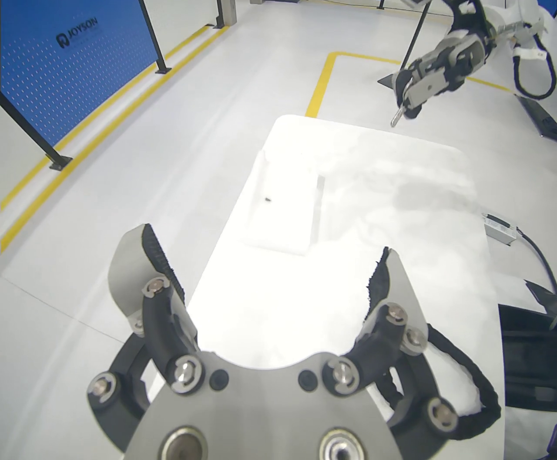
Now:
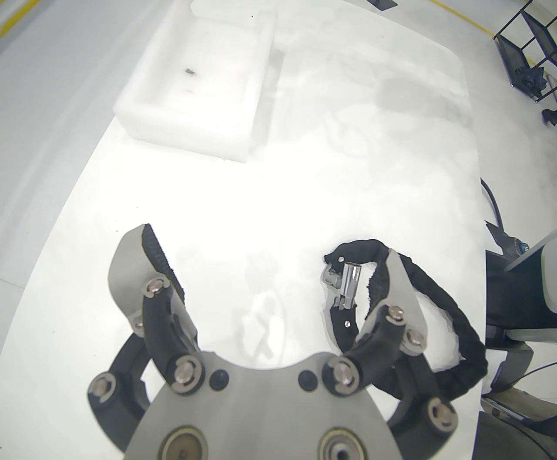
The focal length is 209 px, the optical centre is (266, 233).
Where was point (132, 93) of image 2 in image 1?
[240, 221]
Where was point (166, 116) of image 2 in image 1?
[260, 234]
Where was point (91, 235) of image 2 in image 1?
[214, 304]
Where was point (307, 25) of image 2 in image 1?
[338, 154]
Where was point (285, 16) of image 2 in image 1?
[323, 149]
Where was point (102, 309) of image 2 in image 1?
[221, 353]
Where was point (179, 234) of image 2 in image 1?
[265, 305]
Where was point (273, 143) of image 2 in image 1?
[321, 242]
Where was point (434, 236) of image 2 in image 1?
[451, 306]
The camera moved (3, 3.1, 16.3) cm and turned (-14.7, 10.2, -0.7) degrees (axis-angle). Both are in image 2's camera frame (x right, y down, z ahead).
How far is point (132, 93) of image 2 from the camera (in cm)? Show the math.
Match in image 1: (240, 221)
Lens distortion: too large to triangulate
Depth ~ 23.4 cm
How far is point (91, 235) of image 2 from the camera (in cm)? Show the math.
Match in image 1: (214, 304)
Lens distortion: too large to triangulate
Depth ~ 23.1 cm
